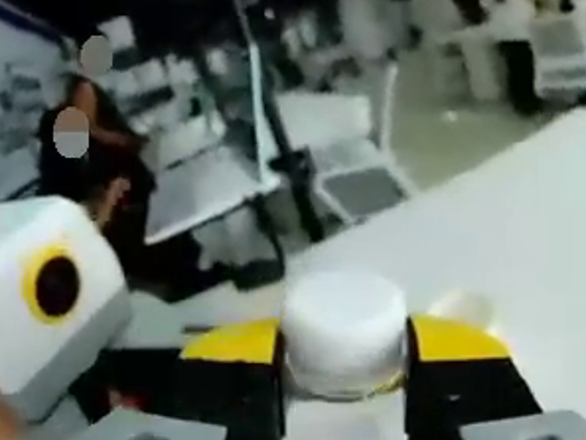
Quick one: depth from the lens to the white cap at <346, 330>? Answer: 96 mm
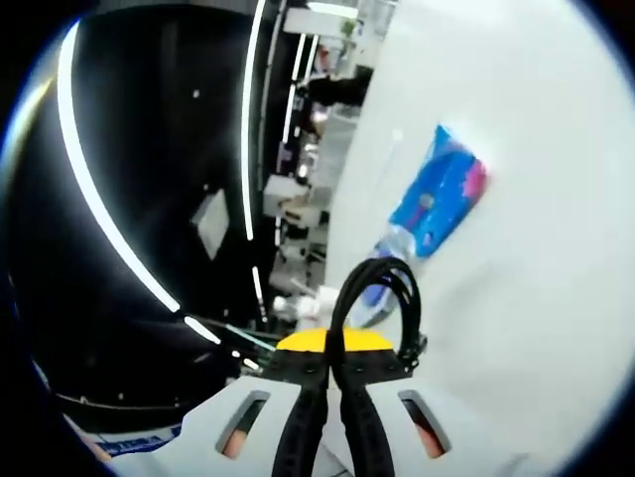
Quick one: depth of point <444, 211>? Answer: 183 mm
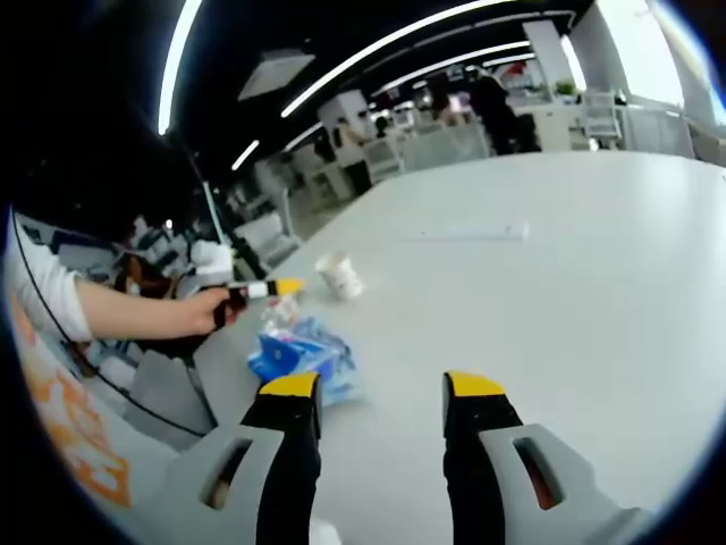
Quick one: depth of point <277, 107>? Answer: 3327 mm
